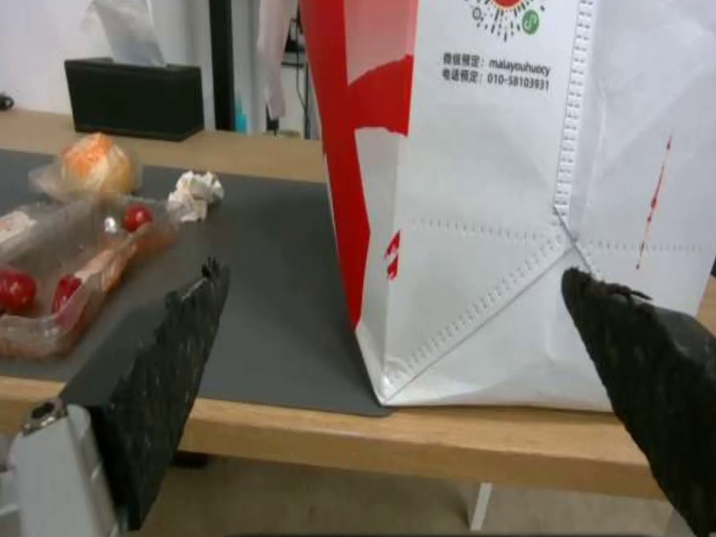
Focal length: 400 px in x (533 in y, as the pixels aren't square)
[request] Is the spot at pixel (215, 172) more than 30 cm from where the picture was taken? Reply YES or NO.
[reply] YES.
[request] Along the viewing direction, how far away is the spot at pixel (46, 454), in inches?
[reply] 2.5 in.
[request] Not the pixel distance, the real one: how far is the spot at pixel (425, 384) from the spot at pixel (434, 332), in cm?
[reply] 3.1 cm.
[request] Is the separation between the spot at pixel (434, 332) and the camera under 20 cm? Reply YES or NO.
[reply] NO.
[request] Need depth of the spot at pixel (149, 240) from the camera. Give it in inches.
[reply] 15.5 in.
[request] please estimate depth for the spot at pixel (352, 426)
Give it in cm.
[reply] 25.3 cm.
